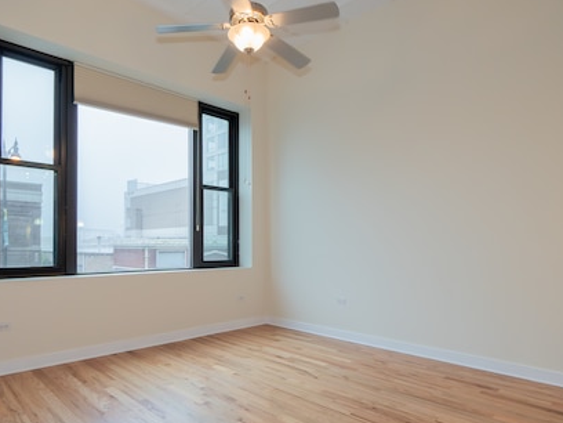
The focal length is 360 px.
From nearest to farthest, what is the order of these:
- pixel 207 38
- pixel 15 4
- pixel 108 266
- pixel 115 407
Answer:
pixel 115 407 < pixel 15 4 < pixel 108 266 < pixel 207 38

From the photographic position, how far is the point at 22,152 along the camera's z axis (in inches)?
130

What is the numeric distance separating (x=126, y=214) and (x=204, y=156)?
53.9 inches

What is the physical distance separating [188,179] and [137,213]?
0.86 m

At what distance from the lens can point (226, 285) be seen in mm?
4704

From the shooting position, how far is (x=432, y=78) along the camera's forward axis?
12.9ft

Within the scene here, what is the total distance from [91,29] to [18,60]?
0.75 metres

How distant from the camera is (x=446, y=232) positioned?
3.74 m

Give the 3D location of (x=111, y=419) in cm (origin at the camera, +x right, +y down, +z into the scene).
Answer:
(-110, 134, 216)

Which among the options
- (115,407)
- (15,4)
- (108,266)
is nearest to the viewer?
(115,407)

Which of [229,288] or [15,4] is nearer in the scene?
[15,4]

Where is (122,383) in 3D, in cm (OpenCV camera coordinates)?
(-130, 139, 274)

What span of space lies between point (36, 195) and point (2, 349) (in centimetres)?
143

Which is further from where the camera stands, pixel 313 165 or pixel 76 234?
pixel 313 165

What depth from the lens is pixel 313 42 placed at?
484 cm

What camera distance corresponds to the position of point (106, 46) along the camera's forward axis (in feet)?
12.3

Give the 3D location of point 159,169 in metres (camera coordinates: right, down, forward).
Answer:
(-1.54, -0.51, 4.50)

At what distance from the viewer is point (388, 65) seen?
426cm

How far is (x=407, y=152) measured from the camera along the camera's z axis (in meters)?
4.05

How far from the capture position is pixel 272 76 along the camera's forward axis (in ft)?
17.5

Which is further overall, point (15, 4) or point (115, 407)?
point (15, 4)

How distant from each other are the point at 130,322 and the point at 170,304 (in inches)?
20.0

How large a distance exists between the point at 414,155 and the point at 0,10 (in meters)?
4.06
